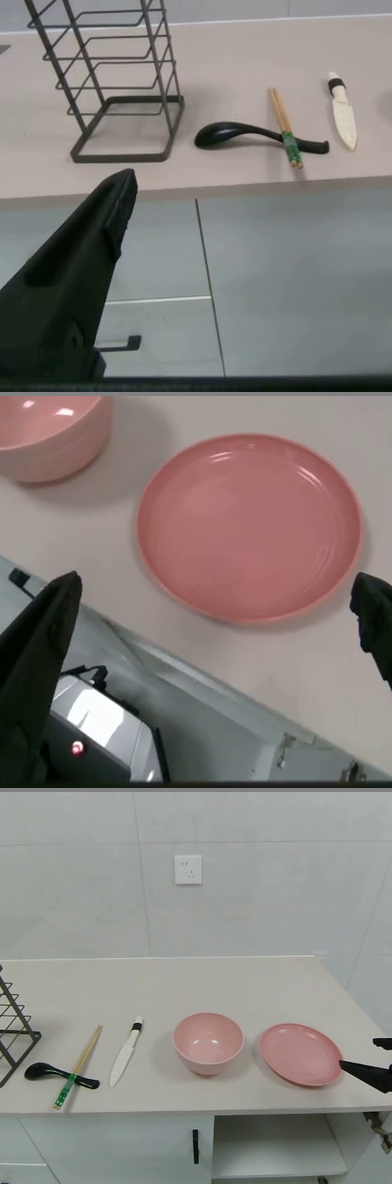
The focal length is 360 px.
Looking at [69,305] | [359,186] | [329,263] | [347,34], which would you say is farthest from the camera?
[347,34]

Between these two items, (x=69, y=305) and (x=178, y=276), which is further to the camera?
(x=178, y=276)

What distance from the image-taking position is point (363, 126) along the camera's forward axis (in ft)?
1.459

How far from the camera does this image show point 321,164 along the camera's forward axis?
15.52 inches

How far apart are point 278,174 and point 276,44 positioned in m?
0.429

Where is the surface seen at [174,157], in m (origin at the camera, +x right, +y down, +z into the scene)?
(-0.024, -0.046, 0.438)

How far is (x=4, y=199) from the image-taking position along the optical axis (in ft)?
1.380

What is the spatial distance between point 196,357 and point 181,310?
0.175 meters

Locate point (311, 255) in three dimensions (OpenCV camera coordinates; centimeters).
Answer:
(15.9, 8.2, 47.4)

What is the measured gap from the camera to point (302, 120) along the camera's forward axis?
0.470 metres

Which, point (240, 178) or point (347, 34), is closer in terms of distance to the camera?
point (240, 178)

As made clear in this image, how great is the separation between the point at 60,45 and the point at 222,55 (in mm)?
327

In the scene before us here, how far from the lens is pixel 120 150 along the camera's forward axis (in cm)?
46.0

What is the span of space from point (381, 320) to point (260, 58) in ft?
1.711

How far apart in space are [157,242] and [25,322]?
1.307ft

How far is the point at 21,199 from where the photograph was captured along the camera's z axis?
41.8 centimetres

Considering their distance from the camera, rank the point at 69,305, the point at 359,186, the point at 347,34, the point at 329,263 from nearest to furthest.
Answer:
the point at 69,305
the point at 359,186
the point at 329,263
the point at 347,34

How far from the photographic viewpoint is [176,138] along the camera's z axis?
0.467m

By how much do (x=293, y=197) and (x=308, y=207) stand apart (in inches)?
1.07

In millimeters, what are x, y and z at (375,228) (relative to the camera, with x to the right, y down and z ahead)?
(232, 41, 434)

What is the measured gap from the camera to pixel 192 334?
629mm

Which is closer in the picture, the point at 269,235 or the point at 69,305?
the point at 69,305

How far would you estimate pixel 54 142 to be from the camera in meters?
0.494
